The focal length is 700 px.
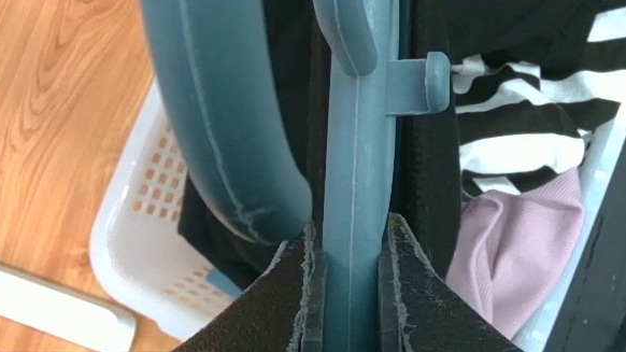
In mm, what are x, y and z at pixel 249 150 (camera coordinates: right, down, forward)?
(-7, -3, 82)

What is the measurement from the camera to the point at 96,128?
21.58 inches

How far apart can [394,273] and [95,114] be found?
483 mm

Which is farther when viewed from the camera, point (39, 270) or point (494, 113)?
point (39, 270)

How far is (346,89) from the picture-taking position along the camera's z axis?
0.411 ft

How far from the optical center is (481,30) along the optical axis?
0.349 metres

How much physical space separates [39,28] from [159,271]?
0.823 feet

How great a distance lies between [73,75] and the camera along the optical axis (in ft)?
1.827

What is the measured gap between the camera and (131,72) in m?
0.549

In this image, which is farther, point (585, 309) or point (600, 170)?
point (585, 309)

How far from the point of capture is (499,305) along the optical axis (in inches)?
14.86

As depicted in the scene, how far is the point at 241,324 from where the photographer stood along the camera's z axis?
88mm

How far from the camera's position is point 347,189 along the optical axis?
0.396ft

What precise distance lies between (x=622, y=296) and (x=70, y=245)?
1.315ft

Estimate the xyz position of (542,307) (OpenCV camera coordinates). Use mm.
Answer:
(125, 71, 375)

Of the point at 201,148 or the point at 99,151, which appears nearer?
the point at 201,148

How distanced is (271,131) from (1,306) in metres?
0.501

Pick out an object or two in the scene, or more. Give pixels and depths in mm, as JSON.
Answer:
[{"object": "basket", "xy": [141, 217], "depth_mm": 443}]
